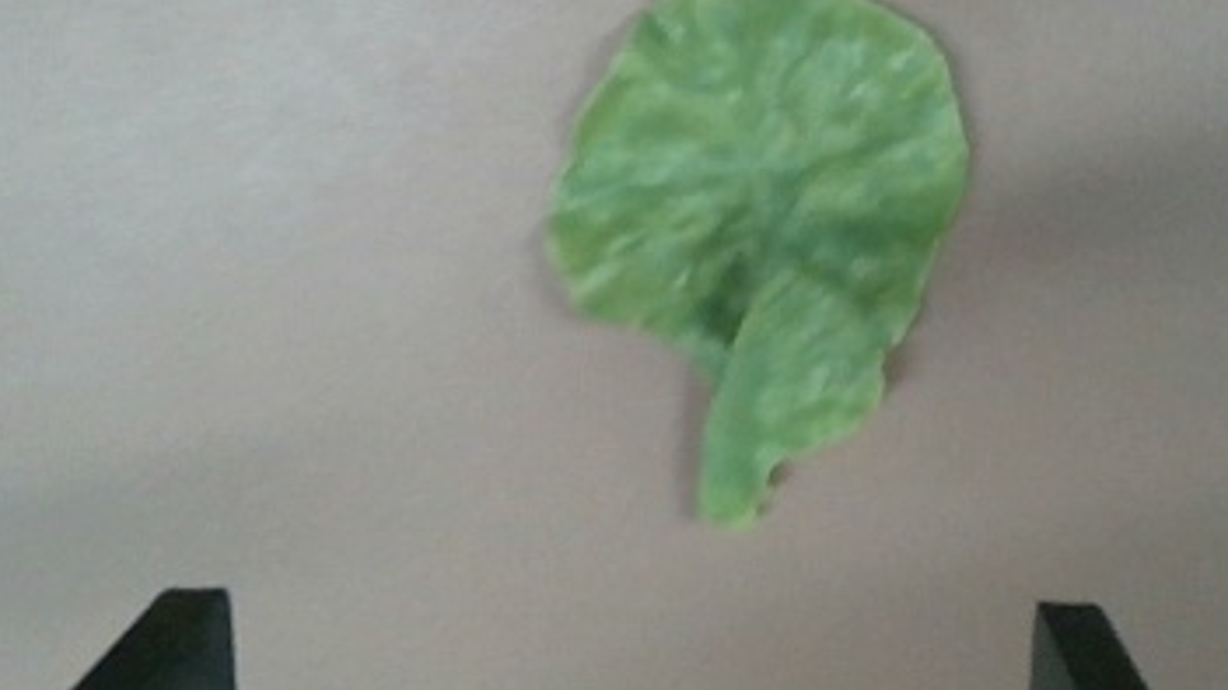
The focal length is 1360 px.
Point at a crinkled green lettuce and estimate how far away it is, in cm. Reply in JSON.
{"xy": [760, 190], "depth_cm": 36.6}
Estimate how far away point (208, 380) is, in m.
0.37
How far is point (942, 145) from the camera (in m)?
0.36
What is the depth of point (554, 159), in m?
0.37
